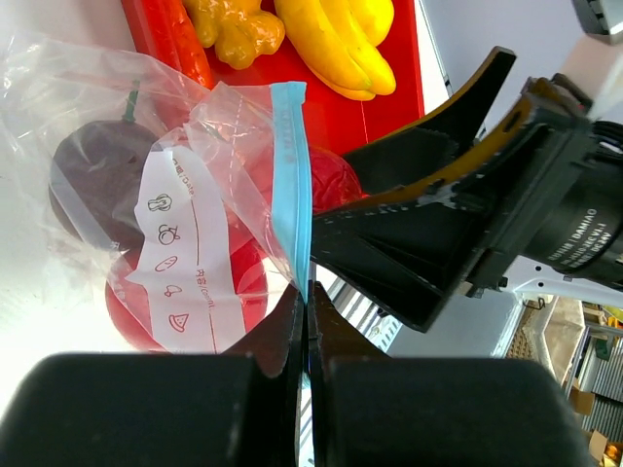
Q: Give me the depth of point x=20, y=215. In metres, please. Leave out the unit.
A: 0.255
Q: Please compute the straight-line distance between point x=201, y=77 and point x=270, y=357. In metres, please. Leave out the unit.
A: 0.265
Q: Checking: how far is point x=1, y=165 from my camera right now? In metres, please. Leave out the unit.
A: 0.242
